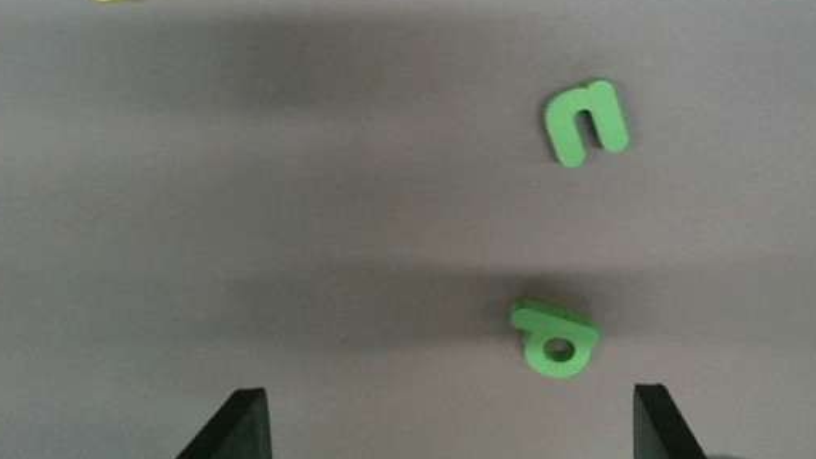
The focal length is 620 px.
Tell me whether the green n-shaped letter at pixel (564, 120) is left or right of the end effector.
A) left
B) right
B)
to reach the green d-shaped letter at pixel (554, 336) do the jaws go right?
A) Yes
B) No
A)
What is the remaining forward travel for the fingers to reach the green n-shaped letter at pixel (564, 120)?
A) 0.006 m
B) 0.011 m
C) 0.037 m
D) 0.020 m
C)
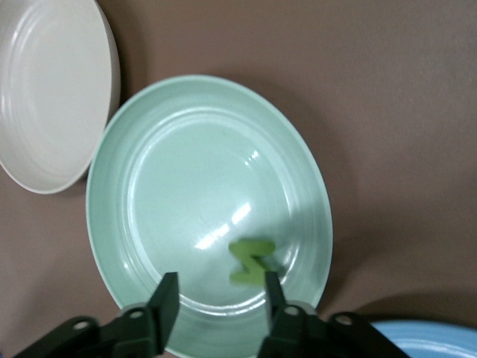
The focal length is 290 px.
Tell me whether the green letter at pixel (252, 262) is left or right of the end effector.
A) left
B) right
B)
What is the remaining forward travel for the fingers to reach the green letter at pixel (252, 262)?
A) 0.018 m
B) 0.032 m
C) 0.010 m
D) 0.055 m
B)
